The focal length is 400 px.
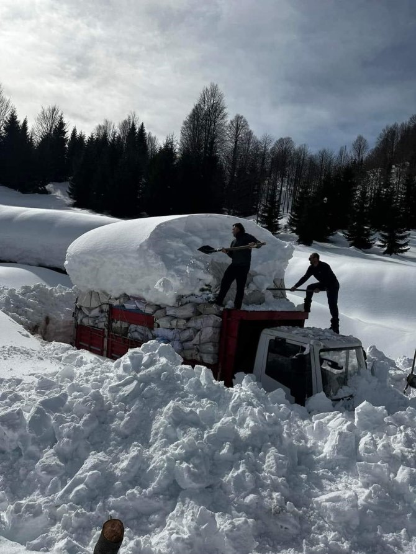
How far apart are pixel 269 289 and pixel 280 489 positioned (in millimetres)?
5046

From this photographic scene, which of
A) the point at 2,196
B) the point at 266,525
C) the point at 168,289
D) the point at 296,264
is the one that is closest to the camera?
the point at 266,525

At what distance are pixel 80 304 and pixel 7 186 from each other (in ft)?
118

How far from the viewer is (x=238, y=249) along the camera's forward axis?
723 cm

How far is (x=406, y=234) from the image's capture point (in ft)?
92.4

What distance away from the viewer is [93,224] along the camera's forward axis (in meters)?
18.6

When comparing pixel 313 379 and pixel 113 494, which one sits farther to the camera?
pixel 313 379

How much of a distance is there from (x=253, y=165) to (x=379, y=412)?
38063 mm

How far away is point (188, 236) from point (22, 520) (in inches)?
233

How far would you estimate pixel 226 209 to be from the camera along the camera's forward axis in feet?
112

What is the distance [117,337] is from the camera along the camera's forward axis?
8.31 meters

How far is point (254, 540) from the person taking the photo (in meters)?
3.28

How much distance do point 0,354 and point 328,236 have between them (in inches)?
1020

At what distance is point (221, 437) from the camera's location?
4.12 meters

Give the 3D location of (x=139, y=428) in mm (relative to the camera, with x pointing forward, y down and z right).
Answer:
(4270, 1606, -724)

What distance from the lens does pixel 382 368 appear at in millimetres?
6059

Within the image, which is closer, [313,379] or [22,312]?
[313,379]

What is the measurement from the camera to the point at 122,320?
8211 mm

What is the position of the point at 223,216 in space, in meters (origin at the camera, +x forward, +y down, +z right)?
(8.80, -1.32, 0.33)

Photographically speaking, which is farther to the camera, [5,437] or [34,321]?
[34,321]

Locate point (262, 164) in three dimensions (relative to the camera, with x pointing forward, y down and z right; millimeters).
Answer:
(47906, -13314, 6510)

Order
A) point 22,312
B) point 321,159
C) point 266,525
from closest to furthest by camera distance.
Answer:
point 266,525, point 22,312, point 321,159

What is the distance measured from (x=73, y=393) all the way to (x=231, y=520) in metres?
2.25
